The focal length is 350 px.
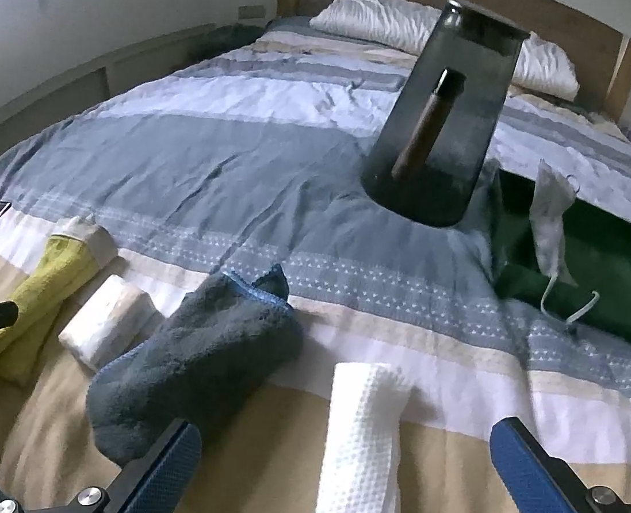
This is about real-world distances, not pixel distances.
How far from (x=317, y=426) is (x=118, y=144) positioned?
0.61 meters

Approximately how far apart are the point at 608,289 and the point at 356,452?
0.37m

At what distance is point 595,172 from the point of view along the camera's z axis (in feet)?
1.98

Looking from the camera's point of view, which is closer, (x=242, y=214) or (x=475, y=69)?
(x=475, y=69)

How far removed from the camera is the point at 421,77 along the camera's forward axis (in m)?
0.31

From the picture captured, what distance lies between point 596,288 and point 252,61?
44.98 inches

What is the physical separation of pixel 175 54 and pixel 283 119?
152.7cm

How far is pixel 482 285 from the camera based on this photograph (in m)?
0.31

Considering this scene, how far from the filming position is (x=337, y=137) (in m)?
0.55

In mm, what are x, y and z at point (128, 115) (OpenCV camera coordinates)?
(-423, -339, 702)

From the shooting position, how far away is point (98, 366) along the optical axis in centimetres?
23.1

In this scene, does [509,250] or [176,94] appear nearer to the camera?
[509,250]

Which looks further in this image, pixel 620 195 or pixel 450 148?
pixel 620 195

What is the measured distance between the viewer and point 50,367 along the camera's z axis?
9.49 inches

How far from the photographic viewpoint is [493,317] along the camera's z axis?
286 mm

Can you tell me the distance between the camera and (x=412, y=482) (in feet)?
0.61

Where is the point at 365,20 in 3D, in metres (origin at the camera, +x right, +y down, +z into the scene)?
(0.166, -0.934, 1.182)

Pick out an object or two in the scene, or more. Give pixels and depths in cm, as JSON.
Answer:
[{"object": "rolled white waffle cloth", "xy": [360, 450], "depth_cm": 17.3}]
